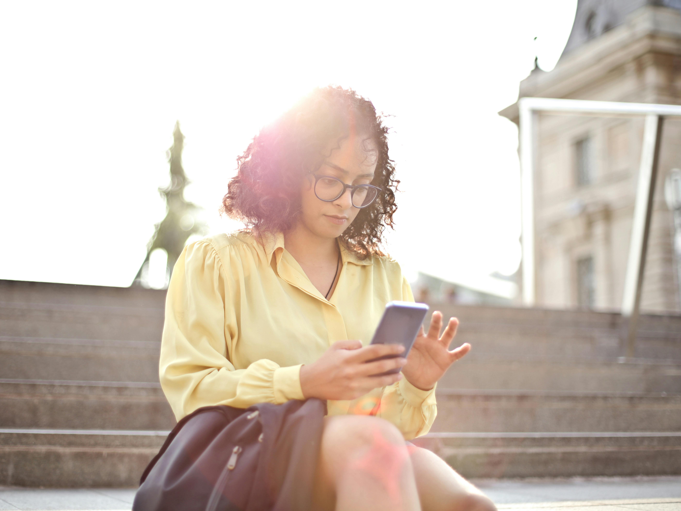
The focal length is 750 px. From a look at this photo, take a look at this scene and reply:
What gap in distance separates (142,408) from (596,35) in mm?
25795

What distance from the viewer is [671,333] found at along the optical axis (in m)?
7.14

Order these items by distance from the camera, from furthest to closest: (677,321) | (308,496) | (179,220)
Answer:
(179,220) > (677,321) > (308,496)

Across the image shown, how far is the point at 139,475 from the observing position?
126 inches

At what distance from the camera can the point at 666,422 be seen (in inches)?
175

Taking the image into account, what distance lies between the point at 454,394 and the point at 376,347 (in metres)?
2.59

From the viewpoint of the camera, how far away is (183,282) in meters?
1.82

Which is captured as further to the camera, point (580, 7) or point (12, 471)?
point (580, 7)

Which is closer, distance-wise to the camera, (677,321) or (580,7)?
(677,321)

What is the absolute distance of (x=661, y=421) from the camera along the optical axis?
444 cm

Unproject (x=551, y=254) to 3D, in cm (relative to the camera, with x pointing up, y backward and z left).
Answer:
(4, -2609, -731)

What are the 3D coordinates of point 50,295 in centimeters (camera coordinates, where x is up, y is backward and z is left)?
(-34, -623, 244)

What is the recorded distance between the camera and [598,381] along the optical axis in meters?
5.13

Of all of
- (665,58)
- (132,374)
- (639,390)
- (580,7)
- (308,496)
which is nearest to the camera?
(308,496)

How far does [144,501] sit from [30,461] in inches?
71.7

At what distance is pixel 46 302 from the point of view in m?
6.19

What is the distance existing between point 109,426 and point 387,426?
2.51 metres

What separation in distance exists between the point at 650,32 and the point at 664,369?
1892 centimetres

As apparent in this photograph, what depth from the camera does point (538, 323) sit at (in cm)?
707

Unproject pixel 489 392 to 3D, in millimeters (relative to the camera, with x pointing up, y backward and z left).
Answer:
(-823, -4523, -895)

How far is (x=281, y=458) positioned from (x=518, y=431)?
2.93 m

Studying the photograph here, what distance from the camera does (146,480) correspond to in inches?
63.1

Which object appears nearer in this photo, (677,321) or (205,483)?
(205,483)
